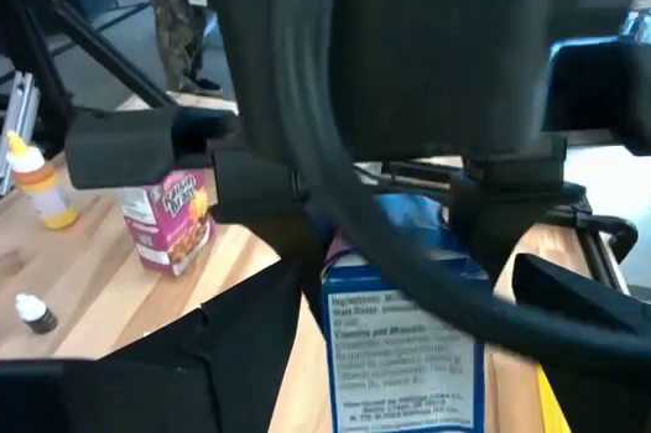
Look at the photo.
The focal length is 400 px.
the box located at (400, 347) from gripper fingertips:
2 centimeters.
